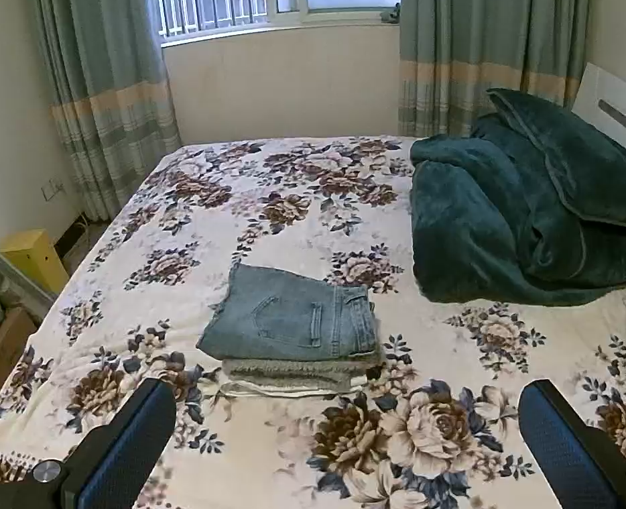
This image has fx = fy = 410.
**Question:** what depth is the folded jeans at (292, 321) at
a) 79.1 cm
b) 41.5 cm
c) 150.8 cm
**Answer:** a) 79.1 cm

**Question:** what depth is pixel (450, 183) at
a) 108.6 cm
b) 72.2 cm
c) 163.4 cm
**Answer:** a) 108.6 cm

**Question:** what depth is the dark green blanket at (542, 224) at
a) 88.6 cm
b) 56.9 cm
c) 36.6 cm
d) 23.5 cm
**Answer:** a) 88.6 cm

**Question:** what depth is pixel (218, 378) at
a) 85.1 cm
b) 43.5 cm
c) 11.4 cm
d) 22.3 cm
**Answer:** a) 85.1 cm

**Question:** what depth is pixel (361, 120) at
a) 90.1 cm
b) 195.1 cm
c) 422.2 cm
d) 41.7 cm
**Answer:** b) 195.1 cm

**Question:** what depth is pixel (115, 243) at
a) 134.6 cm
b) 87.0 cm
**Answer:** a) 134.6 cm

